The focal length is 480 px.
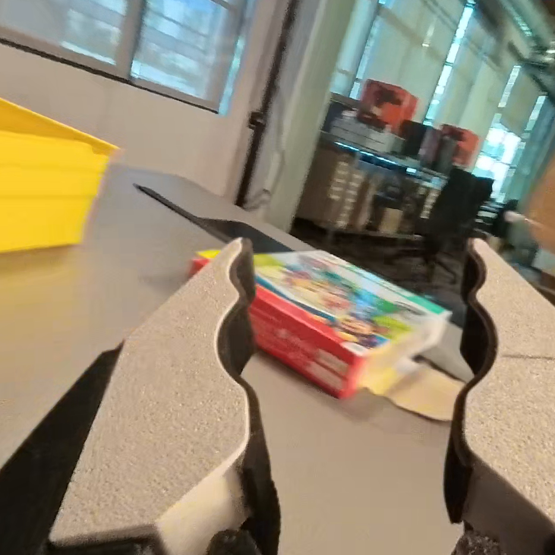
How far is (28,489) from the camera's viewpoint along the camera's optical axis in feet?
0.243

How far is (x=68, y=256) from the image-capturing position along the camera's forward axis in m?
0.474

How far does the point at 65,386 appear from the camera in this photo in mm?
295

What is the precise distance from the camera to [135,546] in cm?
6.4

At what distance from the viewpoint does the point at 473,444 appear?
6.8 cm

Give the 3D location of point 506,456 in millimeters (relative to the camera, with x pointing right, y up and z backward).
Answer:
(34, -27, -65)

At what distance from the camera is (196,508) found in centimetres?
6.8

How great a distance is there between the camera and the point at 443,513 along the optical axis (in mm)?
262

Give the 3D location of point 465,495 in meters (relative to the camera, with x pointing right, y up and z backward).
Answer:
(0.030, -0.034, -0.070)

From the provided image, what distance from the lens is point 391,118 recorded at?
4185 millimetres

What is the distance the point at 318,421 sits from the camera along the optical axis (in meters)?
0.321
